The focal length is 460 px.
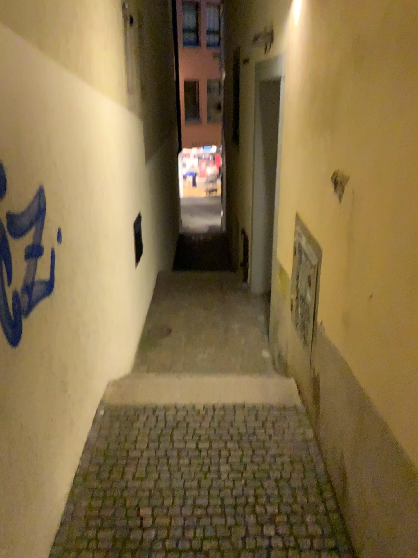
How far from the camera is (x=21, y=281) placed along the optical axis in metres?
1.73

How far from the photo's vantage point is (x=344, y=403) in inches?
85.7

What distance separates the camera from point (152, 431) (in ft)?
9.23

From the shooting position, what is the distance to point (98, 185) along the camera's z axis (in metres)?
3.11

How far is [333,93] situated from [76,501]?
239cm

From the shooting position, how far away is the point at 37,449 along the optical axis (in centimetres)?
190

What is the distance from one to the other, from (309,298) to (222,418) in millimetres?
940

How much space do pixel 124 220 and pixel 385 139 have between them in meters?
2.82

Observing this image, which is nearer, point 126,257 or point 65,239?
point 65,239

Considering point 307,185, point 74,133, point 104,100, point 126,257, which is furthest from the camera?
point 126,257

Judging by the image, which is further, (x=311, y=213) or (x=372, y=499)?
(x=311, y=213)

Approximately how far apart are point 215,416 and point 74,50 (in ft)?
7.64

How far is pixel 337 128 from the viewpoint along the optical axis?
7.34ft

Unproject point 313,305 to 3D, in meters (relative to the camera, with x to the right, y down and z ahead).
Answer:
(0.63, 0.19, 2.79)

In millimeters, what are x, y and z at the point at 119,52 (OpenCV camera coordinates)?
(-732, -1825, 3844)

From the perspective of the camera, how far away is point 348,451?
6.95 ft

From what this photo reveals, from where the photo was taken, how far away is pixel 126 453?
2.60 metres

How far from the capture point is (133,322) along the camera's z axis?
15.1ft

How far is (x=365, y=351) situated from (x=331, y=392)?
63 cm

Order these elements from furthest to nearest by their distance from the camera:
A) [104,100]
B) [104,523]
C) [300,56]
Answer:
[104,100], [300,56], [104,523]

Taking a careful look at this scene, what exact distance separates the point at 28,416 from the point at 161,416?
130cm

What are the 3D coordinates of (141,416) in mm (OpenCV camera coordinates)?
(-429, 923, 2988)
